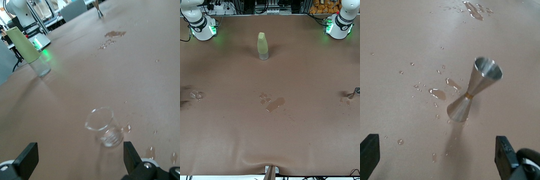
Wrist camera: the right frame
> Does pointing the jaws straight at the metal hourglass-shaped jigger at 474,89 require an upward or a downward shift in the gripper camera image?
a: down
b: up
b
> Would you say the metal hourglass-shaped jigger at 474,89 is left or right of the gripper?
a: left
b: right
b
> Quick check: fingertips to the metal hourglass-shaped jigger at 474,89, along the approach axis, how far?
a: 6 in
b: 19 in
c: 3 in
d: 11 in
a
